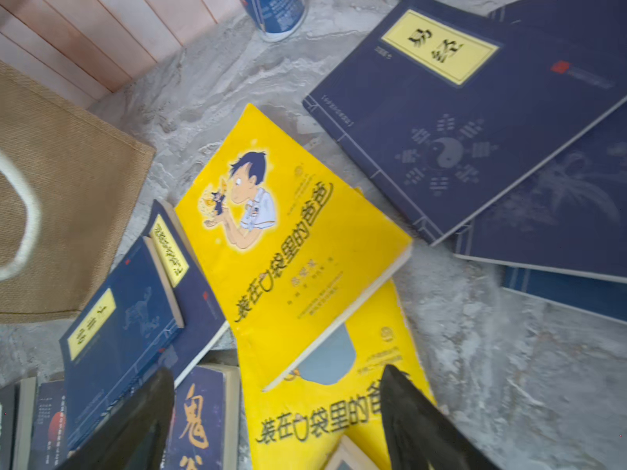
Operator: so is the navy book at (x=459, y=96) left of the tool tip or what
Options: Yes | No
Robot: No
Operator: how much to nudge the hand left or right for the yellow label at (x=448, y=51)
Options: right: 133 millimetres | left: 133 millimetres
Robot: right: 133 millimetres
Operator: Is the pointing axis of your fingers within 13 millimetres of the cover at (x=297, y=247)?
Options: No | Yes
Robot: No
Operator: Does the TCP fall short of the cover at (x=297, y=247) after 300 millimetres along its heading?
Options: Yes | No
Robot: No
Operator: by how far is the navy book at (x=459, y=96) above or below the gripper axis in the wrist cam image
Options: down: 84 millimetres | up: 84 millimetres
Robot: up: 84 millimetres
Operator: In camera terms, does the TCP go up or down to point at the yellow label at (x=448, y=51)?
Options: down | up
Robot: up
